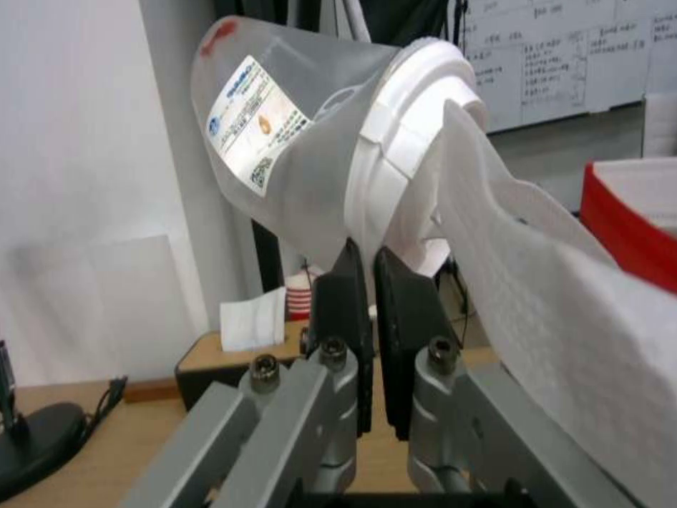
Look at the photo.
Say how far point [96, 422] is from point [225, 108]. Measure in mm. Return JSON. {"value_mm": 621}
Seen from the camera, which is farther off, point [384, 443] or point [225, 108]? Return JSON. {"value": "point [384, 443]"}
Looking at this photo, what's the depth of point [381, 188] (mm)? Return JSON. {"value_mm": 135}
Judging from the image, how far is point [381, 188] from point [54, 273] (mm)? Return JSON. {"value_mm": 779}
